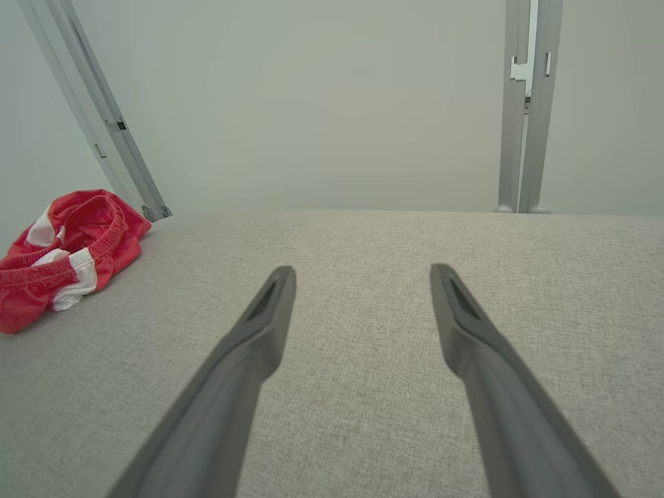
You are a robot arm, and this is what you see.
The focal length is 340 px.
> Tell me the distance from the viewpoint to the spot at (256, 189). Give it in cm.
89.5 centimetres
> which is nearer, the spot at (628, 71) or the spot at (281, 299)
The spot at (281, 299)
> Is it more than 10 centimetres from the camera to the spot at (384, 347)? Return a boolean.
True
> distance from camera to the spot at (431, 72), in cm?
59.0 centimetres
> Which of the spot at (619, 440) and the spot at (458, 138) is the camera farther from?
The spot at (458, 138)
